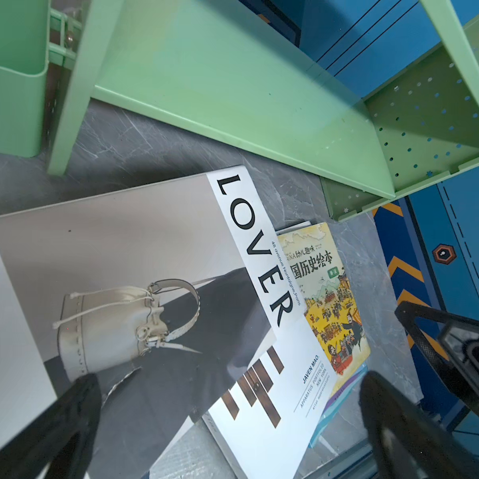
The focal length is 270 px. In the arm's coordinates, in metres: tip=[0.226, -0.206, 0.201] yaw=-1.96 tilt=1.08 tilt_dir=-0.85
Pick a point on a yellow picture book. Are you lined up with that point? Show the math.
Yellow picture book: at (309, 248)
Spot straight below the gripper: (122, 379)
Error right in the picture ≈ 0.307 m
Error up in the picture ≈ 0.183 m
Picture right, in the arm's axes = (cos(yaw), sin(yaw)) = (cos(-1.96), sin(-1.96)) = (-0.379, -0.925)
Picture up, in the arm's axes = (-sin(yaw), cos(yaw)) = (0.925, -0.379)
Move = error right * picture right + error up * picture up = 0.307 * (-0.379, -0.925) + 0.183 * (0.925, -0.379) = (0.053, -0.353) m
Target = tip + move = (0.226, -0.206) + (0.053, -0.353) = (0.279, -0.559) m
Length of the move = sqrt(0.053^2 + (-0.353)^2) = 0.357 m
Lined up (within 0.02 m)? 0.357 >= 0.02, so no
